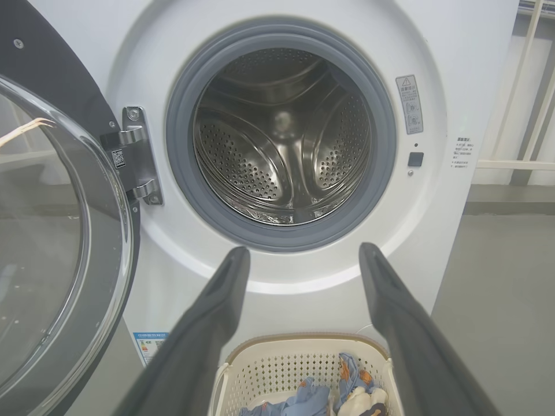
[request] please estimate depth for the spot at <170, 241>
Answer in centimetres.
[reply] 48.5
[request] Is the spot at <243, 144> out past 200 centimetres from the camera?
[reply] no
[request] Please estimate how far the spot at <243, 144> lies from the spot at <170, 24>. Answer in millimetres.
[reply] 410
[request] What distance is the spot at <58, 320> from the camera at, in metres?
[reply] 0.300
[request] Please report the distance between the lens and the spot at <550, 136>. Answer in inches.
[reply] 51.4
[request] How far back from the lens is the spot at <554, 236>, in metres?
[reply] 1.095
